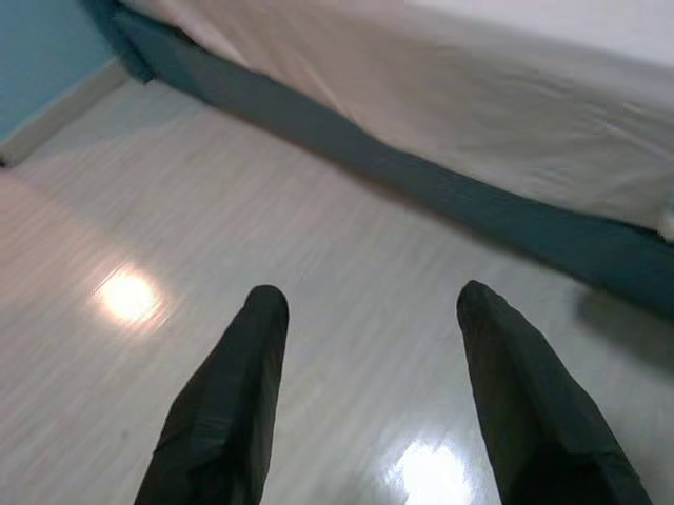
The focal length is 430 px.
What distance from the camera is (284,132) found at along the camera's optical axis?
3.290 feet

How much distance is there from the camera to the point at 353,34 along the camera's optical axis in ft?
2.024

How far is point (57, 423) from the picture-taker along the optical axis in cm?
79.9

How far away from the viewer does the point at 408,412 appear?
2.291 ft

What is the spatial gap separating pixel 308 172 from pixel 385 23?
1.513 ft

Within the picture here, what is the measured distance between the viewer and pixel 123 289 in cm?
91.5

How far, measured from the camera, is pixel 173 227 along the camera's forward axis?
978mm

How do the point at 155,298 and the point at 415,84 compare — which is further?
the point at 155,298

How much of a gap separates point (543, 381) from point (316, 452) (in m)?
0.696

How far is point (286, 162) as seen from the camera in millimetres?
1022

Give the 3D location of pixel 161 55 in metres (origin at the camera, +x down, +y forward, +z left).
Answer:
(-0.486, 1.050, 0.440)

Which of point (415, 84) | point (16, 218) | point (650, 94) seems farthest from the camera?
point (16, 218)

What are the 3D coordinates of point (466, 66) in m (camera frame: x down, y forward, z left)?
(-0.235, 0.542, -0.159)

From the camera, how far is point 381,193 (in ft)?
3.059

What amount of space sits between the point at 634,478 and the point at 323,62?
72.1 cm

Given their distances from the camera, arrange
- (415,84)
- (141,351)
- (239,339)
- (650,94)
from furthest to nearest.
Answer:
(141,351) → (415,84) → (650,94) → (239,339)

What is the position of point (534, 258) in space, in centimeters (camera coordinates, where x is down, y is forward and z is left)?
(1.1, 80.8, -36.6)

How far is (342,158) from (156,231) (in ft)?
1.495

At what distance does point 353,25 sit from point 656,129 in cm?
40.2

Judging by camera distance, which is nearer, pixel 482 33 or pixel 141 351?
pixel 482 33

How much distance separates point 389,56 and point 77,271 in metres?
0.813

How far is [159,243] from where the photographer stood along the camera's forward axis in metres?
0.961
